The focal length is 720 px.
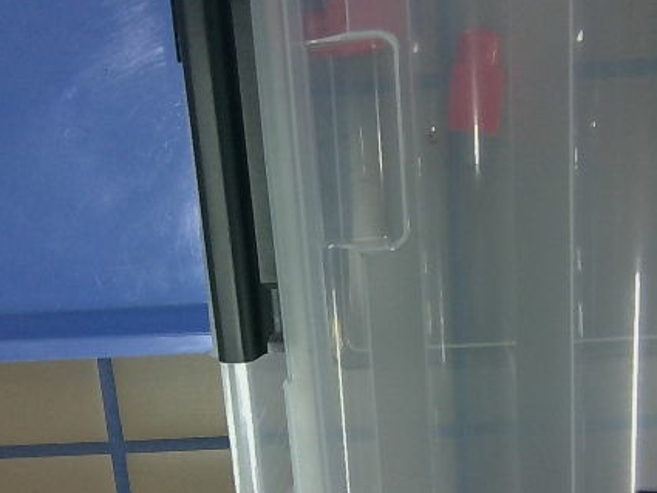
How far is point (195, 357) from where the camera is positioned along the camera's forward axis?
0.49 m

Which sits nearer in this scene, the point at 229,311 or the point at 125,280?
the point at 229,311

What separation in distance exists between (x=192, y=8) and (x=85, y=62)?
207 mm

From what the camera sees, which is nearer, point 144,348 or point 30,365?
point 144,348

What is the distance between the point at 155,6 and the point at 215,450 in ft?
0.97

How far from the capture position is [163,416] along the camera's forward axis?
19.71 inches

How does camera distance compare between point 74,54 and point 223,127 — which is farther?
point 74,54

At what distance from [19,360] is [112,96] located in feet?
0.59

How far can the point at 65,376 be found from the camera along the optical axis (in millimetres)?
497

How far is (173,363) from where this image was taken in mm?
491

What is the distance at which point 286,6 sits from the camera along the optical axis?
0.27 metres

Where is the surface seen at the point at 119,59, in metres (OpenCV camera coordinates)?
(-0.127, -0.114, 0.445)

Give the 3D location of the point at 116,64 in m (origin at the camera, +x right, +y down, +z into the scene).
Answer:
(-0.130, -0.112, 0.446)

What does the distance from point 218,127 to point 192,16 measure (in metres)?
0.04

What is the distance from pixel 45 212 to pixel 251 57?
0.25m

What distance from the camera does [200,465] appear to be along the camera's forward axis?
50.8cm

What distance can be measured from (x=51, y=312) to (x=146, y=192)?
0.11 metres

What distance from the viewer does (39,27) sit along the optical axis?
44.4cm

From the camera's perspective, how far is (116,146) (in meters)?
0.46

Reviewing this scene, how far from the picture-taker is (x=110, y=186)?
0.46 meters

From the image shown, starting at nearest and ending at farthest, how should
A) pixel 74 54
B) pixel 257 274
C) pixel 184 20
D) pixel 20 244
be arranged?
pixel 184 20 < pixel 257 274 < pixel 74 54 < pixel 20 244

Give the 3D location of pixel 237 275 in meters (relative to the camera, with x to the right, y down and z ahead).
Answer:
(-0.036, 0.012, 0.288)

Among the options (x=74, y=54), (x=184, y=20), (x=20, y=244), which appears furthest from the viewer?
(x=20, y=244)
